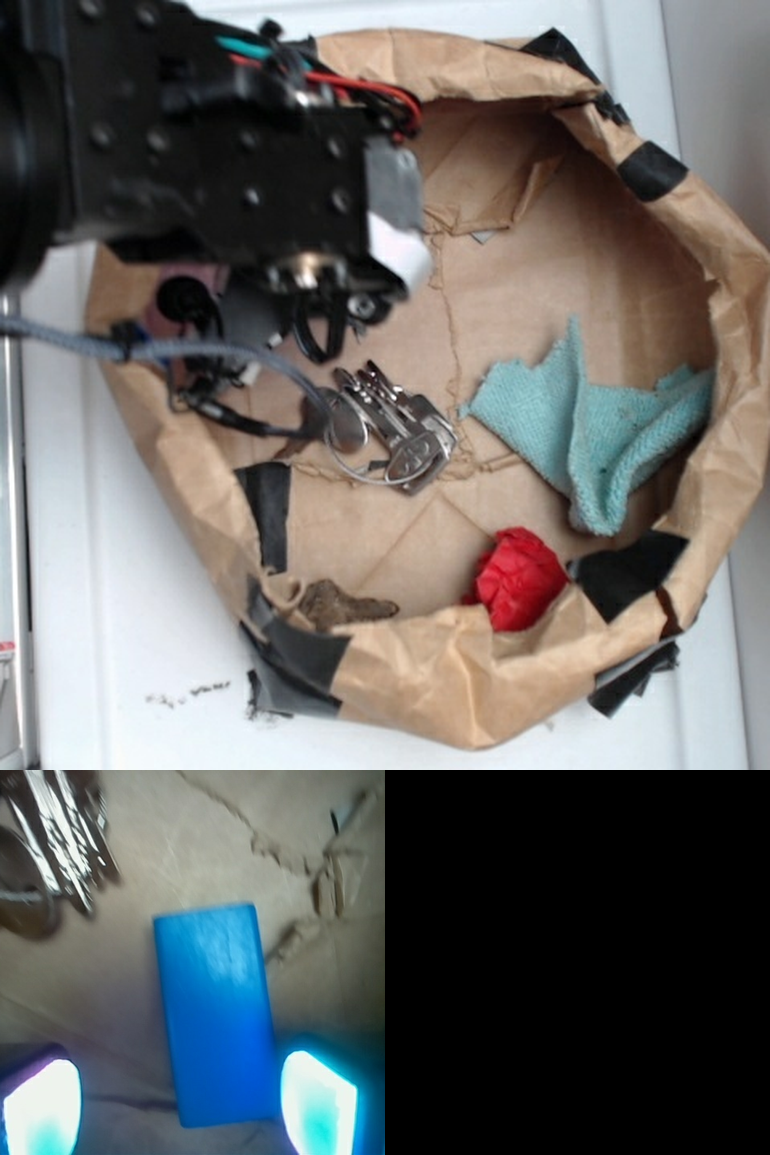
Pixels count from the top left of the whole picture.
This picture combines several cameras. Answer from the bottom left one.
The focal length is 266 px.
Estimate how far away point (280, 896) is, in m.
0.086
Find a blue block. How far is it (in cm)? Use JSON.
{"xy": [214, 1012], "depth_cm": 7.3}
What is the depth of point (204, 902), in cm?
8.5
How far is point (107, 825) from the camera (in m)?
0.080
